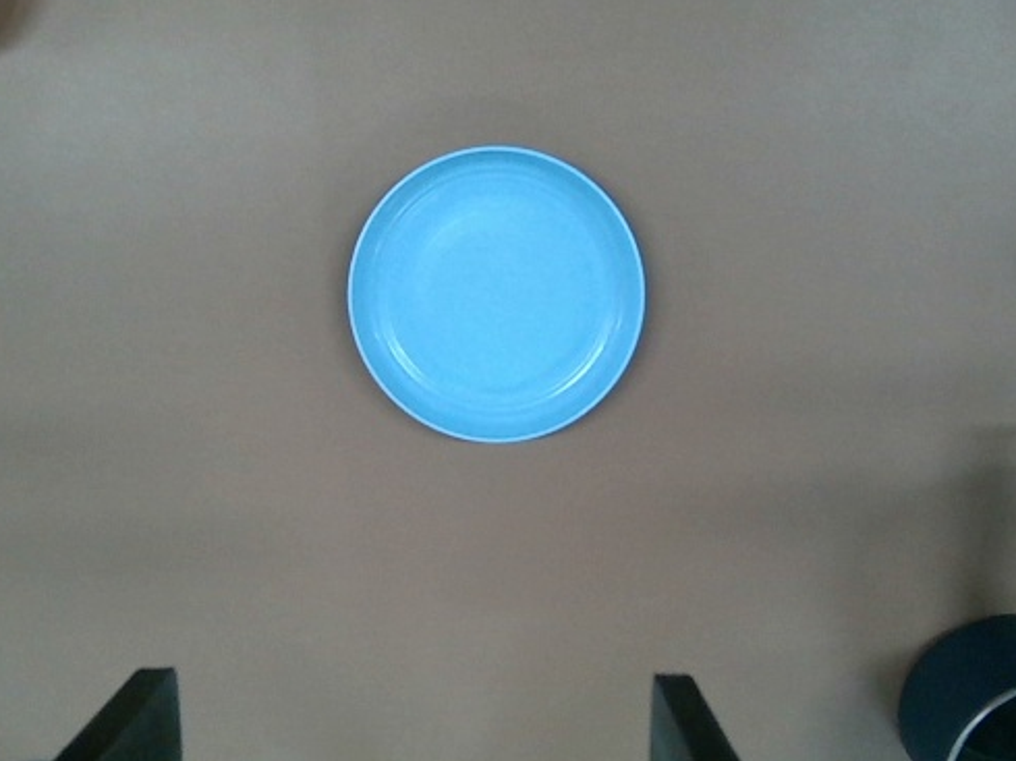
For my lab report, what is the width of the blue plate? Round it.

20 cm.

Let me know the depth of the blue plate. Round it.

56 cm.

